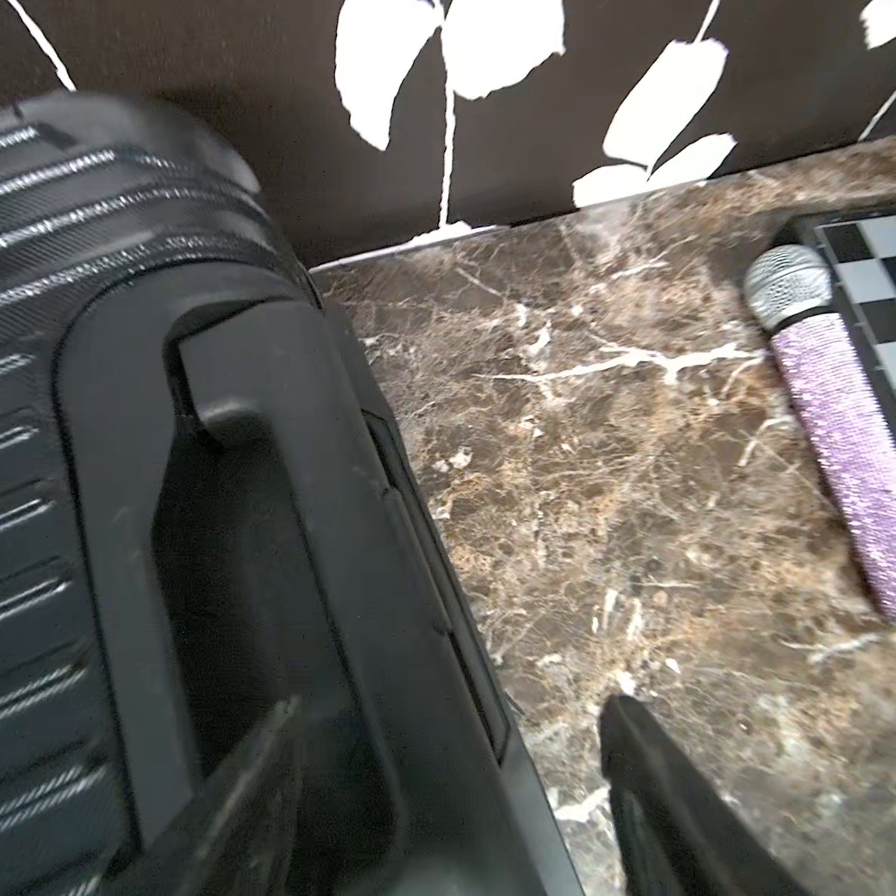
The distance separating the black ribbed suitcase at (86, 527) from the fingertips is 0.091 m.
